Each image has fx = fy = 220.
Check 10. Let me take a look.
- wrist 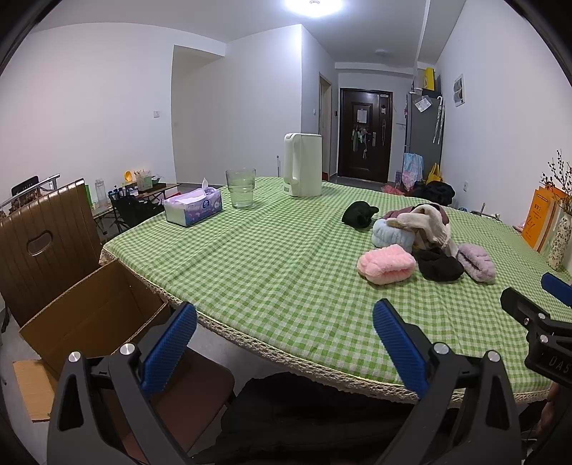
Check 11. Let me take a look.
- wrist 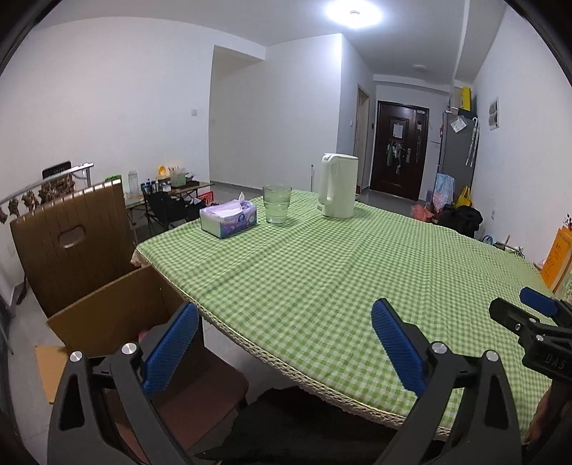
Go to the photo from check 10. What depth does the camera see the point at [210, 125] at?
10.5 feet
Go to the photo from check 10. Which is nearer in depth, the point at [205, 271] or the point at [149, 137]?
the point at [205, 271]
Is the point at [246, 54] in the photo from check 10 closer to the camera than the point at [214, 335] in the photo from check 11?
no
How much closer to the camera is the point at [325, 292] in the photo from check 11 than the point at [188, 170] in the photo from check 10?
11.1 feet
